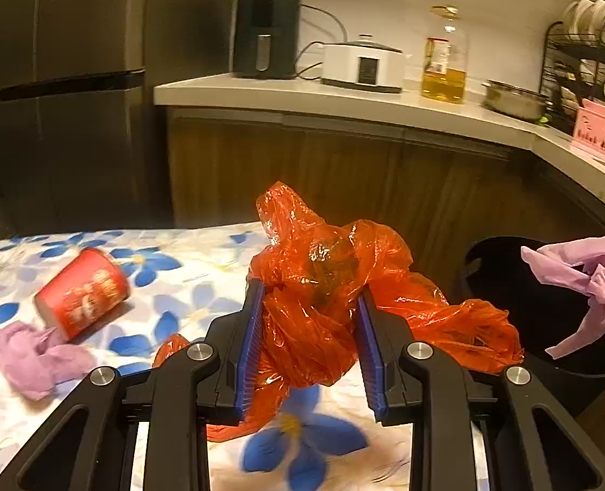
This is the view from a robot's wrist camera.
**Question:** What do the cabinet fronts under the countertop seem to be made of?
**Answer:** Brown wood or wood-look panels

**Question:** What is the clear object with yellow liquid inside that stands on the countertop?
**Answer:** It is a bottle that looks like it holds cooking oil.

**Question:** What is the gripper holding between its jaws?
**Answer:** The gripper is holding a crumpled orange-red plastic bag.

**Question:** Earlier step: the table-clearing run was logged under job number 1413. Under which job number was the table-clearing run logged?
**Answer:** The table-clearing run was logged under job number 1413.

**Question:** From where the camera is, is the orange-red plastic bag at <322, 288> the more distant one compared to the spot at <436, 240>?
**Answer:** Nope

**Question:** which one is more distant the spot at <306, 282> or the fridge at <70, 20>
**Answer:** Out of the spot at <306, 282> and the fridge at <70, 20>, the one further from the camera is the fridge at <70, 20>.

